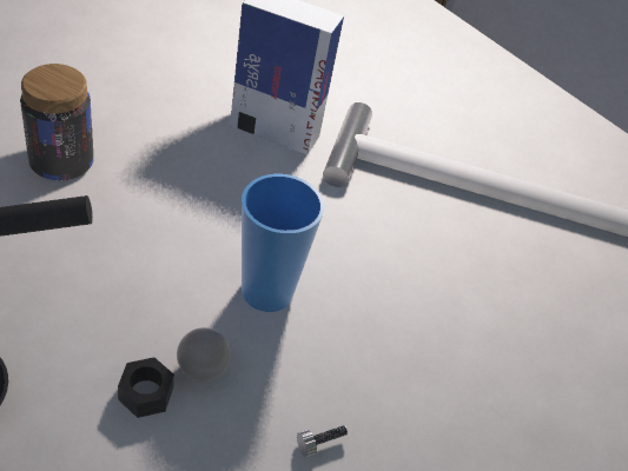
Is the box at <284, 68> located more distant from the camera compared to the nut at <143, 373>? Reply YES or NO.
Answer: YES.
Is the point at <147, 289> located more distant from the camera compared to the bolt at <312, 442>? Reply YES or NO.
Answer: YES.
Is the point at <367, 40> located more distant from the camera compared to the point at <170, 185>? Reply YES or NO.
Answer: YES.
Is the point at <27, 100> located more distant from the camera compared to the point at <227, 28>? Reply YES or NO.
Answer: NO.
Is the point at <20, 223> located more distant from the camera compared to the point at <45, 178>? Reply YES or NO.
Answer: NO.
Measure the bolt at <312, 442> to the box at <284, 68>, straight line. A rough figure will do. Answer in a sentence.
Answer: They're about 14 in apart.
Find the distance between the point at <27, 100> and the point at <20, 223>. A rough figure will do. Answer in a sentence.
Answer: It's about 7 in.
